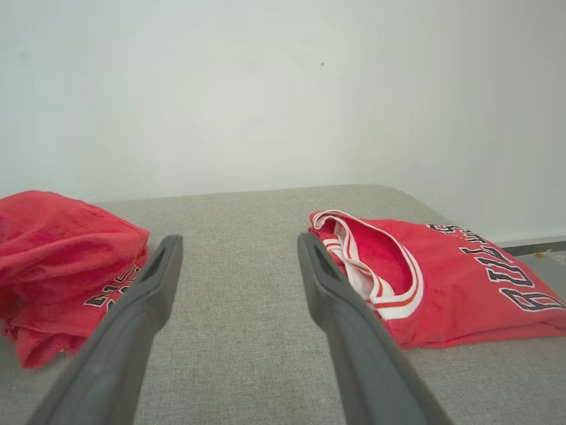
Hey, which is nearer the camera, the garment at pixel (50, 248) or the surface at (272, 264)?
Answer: The nearer one is the garment at pixel (50, 248).
